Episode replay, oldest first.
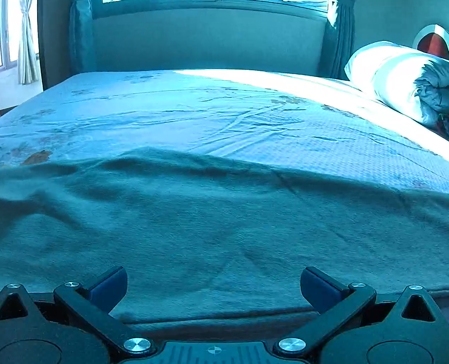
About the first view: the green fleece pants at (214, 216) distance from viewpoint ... 0.23 m
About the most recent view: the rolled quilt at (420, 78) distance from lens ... 0.62 m
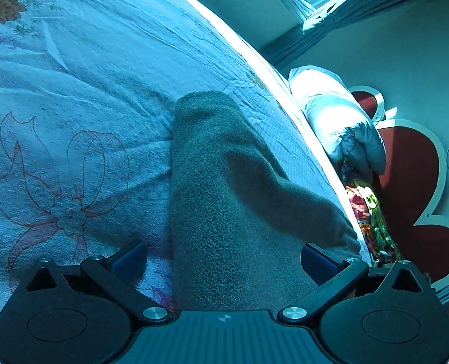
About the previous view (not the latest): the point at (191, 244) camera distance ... 0.20 m
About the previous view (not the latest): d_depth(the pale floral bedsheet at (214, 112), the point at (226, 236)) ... 0.31 m
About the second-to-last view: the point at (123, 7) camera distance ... 1.36 m
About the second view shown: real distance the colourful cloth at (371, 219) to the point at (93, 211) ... 0.96 m
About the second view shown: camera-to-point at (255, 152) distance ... 0.18 m
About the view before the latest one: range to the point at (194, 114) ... 0.52 m
